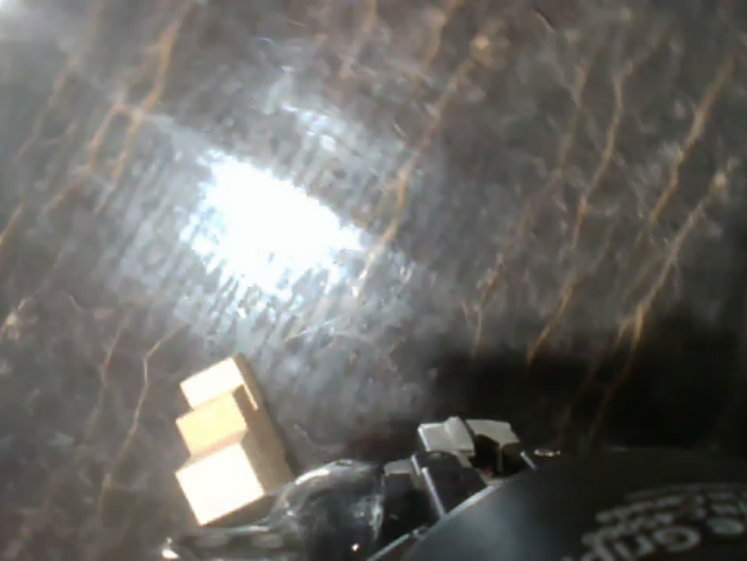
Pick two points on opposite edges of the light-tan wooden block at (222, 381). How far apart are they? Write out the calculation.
True span ≈ 4.0 cm
Edges: (184, 381), (254, 381)
Span in pixels = 254 - 184 = 70 px
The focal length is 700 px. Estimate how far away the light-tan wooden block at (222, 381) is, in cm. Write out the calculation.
Depth = focal length * true span / span in pixels = 700 * 4.0 / 70 = 40.0 cm
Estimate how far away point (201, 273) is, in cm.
40.0
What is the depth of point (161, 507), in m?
0.396
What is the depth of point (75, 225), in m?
0.402
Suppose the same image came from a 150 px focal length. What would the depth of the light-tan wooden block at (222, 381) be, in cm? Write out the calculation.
Depth = focal length * true span / span in pixels = 150 * 4.0 / 70 = 8.6 cm
